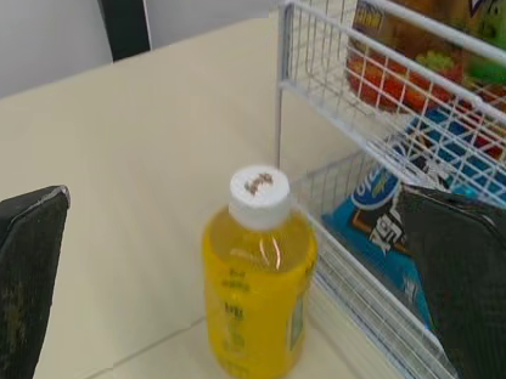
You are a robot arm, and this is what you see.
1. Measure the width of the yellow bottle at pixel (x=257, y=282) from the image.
5.6cm wide.
